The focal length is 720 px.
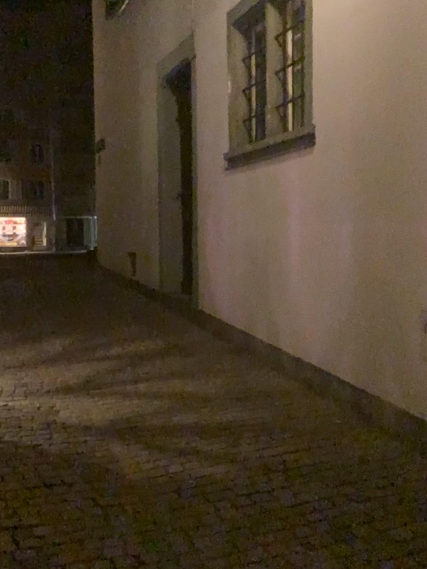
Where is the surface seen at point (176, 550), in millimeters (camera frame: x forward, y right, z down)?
(2986, -149, 1081)

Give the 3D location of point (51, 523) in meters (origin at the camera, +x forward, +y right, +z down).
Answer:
(3.21, -0.71, 1.04)

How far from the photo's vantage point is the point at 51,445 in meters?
4.15

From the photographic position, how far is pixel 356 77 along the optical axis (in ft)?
14.8

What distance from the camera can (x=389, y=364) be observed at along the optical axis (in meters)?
4.30

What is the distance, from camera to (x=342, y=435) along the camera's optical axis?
4.23 meters

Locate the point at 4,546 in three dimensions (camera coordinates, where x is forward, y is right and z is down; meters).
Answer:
(2.99, -0.85, 1.07)

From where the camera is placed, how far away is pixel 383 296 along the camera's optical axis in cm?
434

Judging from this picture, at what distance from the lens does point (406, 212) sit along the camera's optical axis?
160 inches

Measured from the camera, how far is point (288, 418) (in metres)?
4.59

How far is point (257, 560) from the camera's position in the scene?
2899 mm

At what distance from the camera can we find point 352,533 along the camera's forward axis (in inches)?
121
